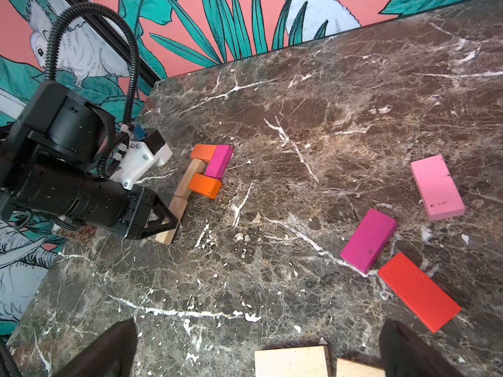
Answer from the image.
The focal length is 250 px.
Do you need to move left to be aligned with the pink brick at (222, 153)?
yes

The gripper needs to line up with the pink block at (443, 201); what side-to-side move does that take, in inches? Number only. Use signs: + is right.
+7.1

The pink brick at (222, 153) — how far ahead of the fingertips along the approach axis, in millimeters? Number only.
354

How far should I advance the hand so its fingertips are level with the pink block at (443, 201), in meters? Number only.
0.151

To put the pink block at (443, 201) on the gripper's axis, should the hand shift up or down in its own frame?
down

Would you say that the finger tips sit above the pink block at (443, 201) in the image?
no

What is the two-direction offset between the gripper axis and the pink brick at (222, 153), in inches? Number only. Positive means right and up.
(-2.4, -2.1)

